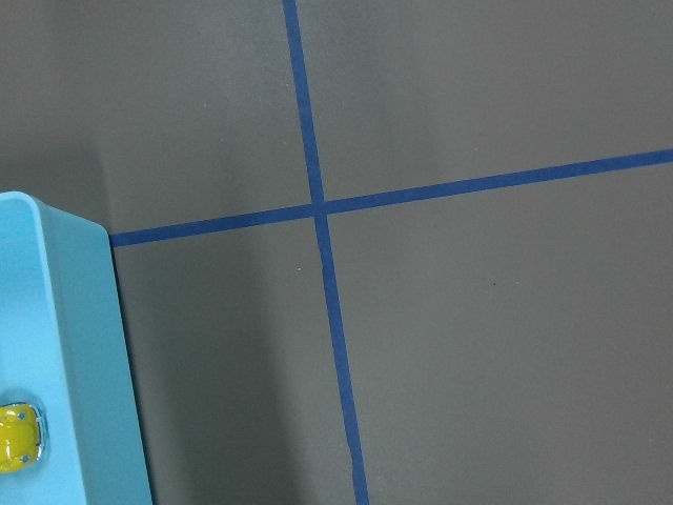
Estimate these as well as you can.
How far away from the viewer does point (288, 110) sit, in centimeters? In camera coordinates, point (288, 110) has a depth of 38.4 centimeters.
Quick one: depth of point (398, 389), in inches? Point (398, 389) appears at a camera distance of 15.0 inches.
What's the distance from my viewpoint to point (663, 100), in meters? In this image, the depth of point (663, 100) is roughly 0.385 meters.
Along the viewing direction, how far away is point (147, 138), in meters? Point (147, 138) lies at roughly 0.383 meters from the camera.
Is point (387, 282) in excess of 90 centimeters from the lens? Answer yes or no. No.
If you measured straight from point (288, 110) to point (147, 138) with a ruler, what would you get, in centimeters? The direct distance between point (288, 110) and point (147, 138) works out to 11.3 centimeters.
